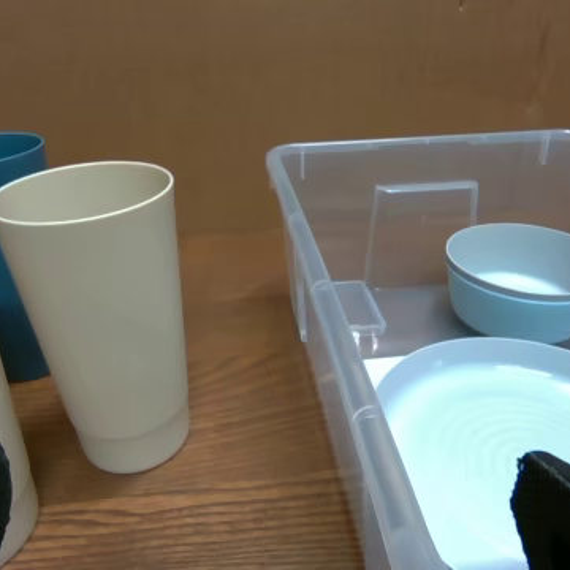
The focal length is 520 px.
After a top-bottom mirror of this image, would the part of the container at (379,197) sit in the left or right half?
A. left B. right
B
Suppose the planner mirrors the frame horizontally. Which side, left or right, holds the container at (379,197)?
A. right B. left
B
